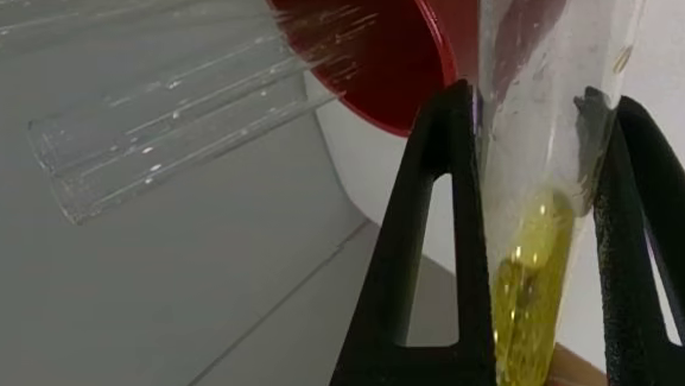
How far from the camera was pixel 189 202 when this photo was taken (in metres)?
0.49

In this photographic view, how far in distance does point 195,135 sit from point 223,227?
0.08 metres

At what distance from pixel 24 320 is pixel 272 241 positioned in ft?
0.55

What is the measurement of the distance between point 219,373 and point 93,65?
10.38 inches

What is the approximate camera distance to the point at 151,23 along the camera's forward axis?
1.374 ft

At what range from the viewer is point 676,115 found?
27.1cm

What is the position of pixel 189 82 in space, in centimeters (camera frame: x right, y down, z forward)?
(-8.5, -6.3, 45.2)

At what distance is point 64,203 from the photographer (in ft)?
1.43

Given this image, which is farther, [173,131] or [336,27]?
[173,131]

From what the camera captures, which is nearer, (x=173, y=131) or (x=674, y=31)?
(x=674, y=31)

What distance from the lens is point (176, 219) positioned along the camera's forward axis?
0.49 meters

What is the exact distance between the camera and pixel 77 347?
1.600ft

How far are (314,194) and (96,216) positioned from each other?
162mm

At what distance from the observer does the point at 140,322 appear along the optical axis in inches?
20.16

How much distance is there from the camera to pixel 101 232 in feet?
1.51

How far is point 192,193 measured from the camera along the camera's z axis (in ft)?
1.62

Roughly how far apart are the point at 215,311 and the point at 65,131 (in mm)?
185

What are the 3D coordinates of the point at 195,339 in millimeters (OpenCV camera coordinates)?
(-97, 98, 553)

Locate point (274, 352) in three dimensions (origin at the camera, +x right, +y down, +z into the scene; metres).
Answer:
(-0.049, 0.122, 0.620)
